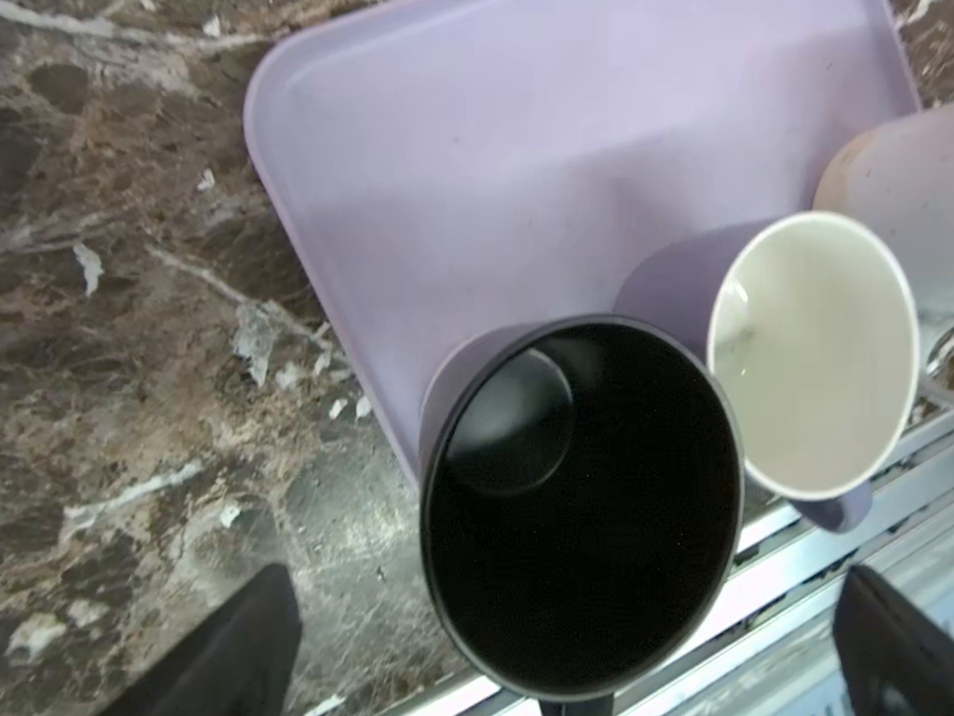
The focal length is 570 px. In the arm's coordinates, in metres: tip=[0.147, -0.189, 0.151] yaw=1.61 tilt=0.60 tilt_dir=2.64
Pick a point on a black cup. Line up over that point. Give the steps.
Black cup: pixel (585, 473)
Where the gripper would land: (436, 421)
Gap right in the image ≈ 0.054 m
Gap up in the image ≈ -0.017 m
Image right, in the arm's axes = (cos(yaw), sin(yaw)) = (cos(1.61), sin(1.61)) = (-0.039, 0.999)
Image up, in the arm's axes = (-sin(yaw), cos(yaw)) = (-0.999, -0.039)
Move = gap right · image right + gap up · image up = 0.054 · (-0.039, 0.999) + (-0.017) · (-0.999, -0.039) = (0.015, 0.055) m
New position = tip + move = (0.147, -0.189) + (0.015, 0.055) = (0.162, -0.134) m
Distance to move = √(0.015² + 0.055²) = 0.057 m
Already lined up (within 0.02 m)? 0.057 ≥ 0.02, so no
